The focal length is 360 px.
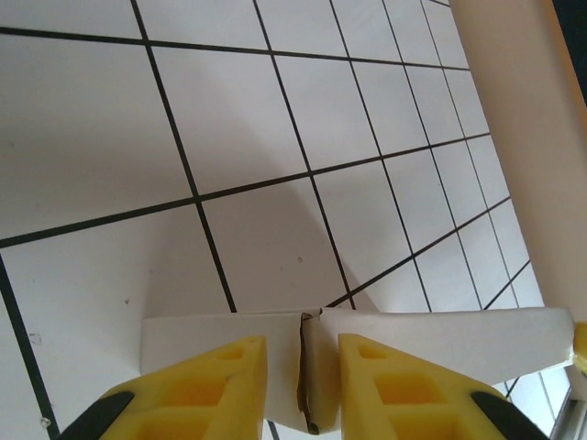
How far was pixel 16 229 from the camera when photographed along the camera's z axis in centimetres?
16.1

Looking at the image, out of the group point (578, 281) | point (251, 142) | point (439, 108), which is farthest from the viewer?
point (578, 281)

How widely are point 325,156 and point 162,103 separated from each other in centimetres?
13.4

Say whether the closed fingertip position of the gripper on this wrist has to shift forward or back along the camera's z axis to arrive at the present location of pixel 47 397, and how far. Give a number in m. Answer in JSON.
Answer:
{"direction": "forward", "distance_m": 0.063}

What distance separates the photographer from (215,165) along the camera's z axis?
0.762 ft

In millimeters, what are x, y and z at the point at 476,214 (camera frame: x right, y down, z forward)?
(234, -9, 456)

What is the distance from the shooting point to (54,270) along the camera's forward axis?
0.167m

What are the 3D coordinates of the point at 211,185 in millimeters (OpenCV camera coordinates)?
(-51, -23, 228)

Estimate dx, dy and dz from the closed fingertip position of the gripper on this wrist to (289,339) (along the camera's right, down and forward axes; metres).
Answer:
(-0.002, -0.004, 0.001)

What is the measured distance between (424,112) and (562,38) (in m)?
0.257

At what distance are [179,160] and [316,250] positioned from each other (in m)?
0.118

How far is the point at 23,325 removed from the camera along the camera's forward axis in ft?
0.513

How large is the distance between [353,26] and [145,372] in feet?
1.171

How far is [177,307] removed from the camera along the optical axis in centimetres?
20.0

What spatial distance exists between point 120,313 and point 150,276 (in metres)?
0.023

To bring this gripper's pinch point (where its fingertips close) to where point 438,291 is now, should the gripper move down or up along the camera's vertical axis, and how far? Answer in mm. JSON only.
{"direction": "down", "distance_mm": 37}

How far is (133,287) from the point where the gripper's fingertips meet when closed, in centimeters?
12.6

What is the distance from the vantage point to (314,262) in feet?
0.882

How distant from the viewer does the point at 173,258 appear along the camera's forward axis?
20.4cm

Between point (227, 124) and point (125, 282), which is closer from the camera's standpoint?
point (125, 282)

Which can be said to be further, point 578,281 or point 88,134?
point 578,281

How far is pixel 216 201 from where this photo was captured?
0.228 meters

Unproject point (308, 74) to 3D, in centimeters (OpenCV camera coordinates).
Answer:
(1.4, -12.5, 30.6)

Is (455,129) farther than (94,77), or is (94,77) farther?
(455,129)

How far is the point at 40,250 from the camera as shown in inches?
6.52

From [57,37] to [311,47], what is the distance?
198 millimetres

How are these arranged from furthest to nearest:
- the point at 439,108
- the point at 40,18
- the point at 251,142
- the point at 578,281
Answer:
the point at 578,281 > the point at 439,108 > the point at 251,142 > the point at 40,18
